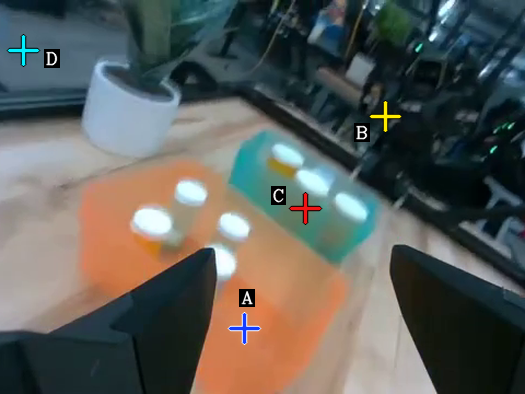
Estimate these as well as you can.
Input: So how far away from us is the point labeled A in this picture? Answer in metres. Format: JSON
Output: {"answer_m": 0.293}
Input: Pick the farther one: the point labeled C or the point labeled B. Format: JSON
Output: {"answer": "point labeled B"}
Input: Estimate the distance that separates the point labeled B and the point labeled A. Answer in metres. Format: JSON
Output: {"answer_m": 0.426}
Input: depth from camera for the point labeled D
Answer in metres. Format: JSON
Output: {"answer_m": 2.325}
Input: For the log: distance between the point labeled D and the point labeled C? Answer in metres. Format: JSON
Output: {"answer_m": 2.679}
